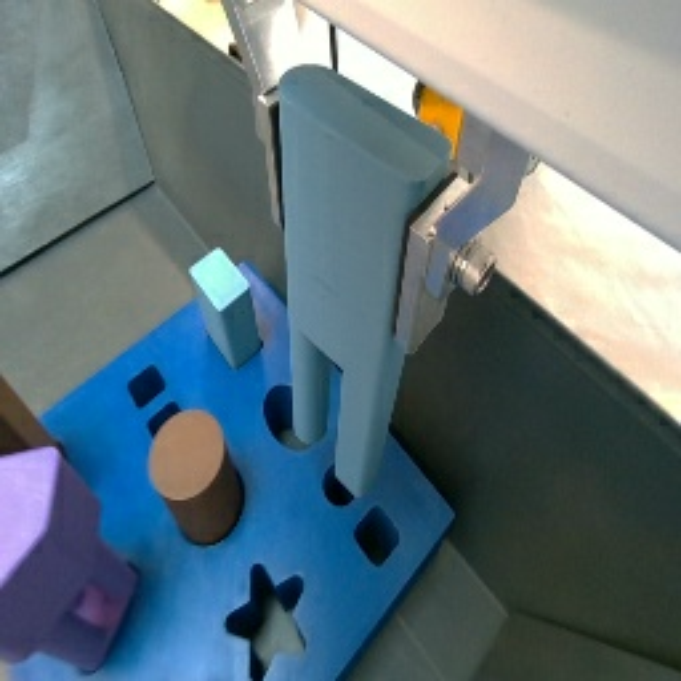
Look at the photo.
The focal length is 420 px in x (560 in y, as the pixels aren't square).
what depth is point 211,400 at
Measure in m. 0.297 m
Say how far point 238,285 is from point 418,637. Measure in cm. 21.2 cm
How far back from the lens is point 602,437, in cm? 20.0 cm
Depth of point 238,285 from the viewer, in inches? 11.0 in
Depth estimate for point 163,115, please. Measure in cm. 43.0 cm
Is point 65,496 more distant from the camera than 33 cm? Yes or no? No
